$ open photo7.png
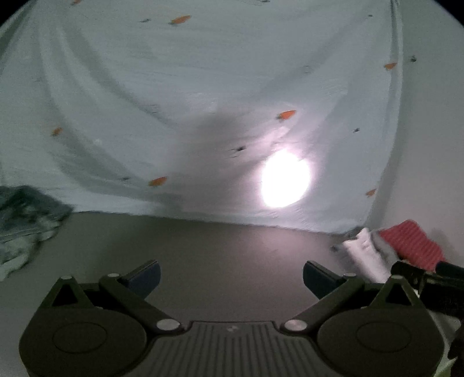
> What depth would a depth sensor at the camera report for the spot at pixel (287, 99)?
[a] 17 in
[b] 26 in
[b]
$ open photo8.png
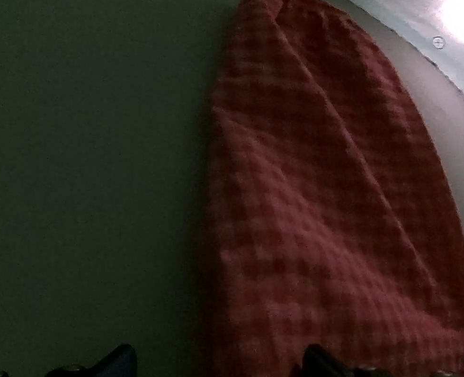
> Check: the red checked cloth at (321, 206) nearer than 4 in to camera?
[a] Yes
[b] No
[b]
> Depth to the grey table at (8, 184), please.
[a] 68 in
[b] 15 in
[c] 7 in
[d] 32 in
[c]
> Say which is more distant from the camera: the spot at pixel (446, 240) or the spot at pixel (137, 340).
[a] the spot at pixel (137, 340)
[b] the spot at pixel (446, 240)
[b]
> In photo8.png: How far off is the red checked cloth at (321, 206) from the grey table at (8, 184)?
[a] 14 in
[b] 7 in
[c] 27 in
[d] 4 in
[b]
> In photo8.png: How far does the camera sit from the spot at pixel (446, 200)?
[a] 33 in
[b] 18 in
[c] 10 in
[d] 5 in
[c]
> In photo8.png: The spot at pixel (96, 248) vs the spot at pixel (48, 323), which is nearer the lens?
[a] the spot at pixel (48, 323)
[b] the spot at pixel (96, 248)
[a]
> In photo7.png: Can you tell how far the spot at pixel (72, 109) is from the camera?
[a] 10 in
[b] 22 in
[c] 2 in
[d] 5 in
[b]
